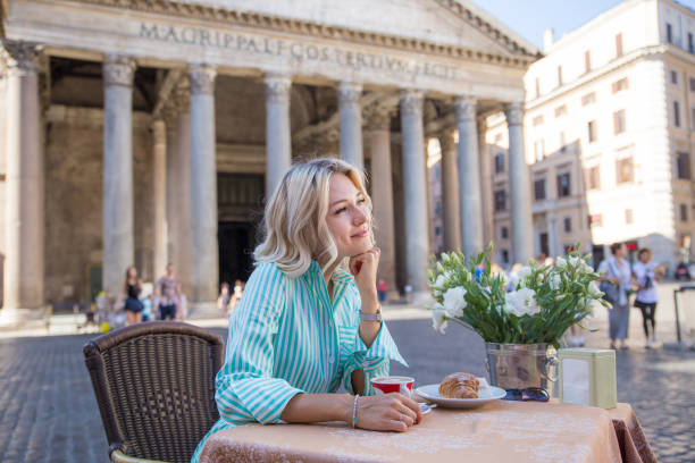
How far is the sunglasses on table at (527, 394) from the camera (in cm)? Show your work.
Edges: (506, 393), (549, 394)
Actual span: about 15.2 cm
Span in the image = sqrt((549 - 506)^2 + (394 - 393)^2) = 43 px
Focal length: about 610 px
Distance from the camera = focal length * actual span / span in the image = 610 * 15.2 / 43 = 215.6 cm
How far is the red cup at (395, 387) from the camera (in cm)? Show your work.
Edges: (371, 382), (413, 387)
Actual span: about 12.9 cm
Span in the image = sqrt((413 - 371)^2 + (387 - 382)^2) = 42 px
Distance from the camera = focal length * actual span / span in the image = 610 * 12.9 / 42 = 187.4 cm
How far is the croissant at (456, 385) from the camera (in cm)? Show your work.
Edges: (439, 385), (480, 385)
Actual span: about 13.1 cm
Span in the image = 480 - 439 = 41 px
Distance from the camera = focal length * actual span / span in the image = 610 * 13.1 / 41 = 194.9 cm
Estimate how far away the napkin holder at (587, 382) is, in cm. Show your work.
Edges: (587, 347), (587, 405)
Actual span: about 19.9 cm
Span in the image = 405 - 347 = 58 px
Distance from the camera = focal length * actual span / span in the image = 610 * 19.9 / 58 = 209.3 cm
